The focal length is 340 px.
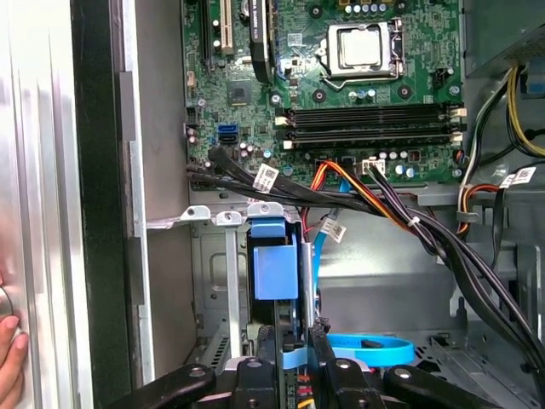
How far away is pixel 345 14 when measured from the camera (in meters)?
0.295

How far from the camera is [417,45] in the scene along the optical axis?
0.294 m

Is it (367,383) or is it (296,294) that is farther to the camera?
(296,294)

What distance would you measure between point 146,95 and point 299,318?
162mm

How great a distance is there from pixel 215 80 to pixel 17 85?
202mm

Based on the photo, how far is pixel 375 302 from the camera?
0.319m

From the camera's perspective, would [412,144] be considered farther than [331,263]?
No

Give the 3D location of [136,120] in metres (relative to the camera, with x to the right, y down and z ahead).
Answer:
(-0.062, -0.040, 0.154)

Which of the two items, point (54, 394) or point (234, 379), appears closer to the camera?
point (234, 379)

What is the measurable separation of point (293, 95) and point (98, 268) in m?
0.218

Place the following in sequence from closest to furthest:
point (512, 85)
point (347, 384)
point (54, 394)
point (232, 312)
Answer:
point (347, 384)
point (232, 312)
point (512, 85)
point (54, 394)

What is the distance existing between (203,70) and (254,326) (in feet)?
0.764

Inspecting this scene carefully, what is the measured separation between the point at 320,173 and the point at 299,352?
0.487 ft

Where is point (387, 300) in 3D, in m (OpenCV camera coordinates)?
(0.109, 0.087, 0.319)

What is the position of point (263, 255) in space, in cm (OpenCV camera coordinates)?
(-0.4, 2.3, 16.4)

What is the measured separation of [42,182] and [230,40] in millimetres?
230

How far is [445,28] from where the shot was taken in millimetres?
293

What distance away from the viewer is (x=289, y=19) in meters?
0.298

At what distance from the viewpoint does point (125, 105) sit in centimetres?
15.2

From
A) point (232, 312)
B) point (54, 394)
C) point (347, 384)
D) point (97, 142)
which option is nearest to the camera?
point (347, 384)

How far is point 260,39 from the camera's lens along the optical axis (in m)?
0.231

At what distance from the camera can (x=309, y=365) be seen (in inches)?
5.55

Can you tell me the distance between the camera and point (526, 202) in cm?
21.7
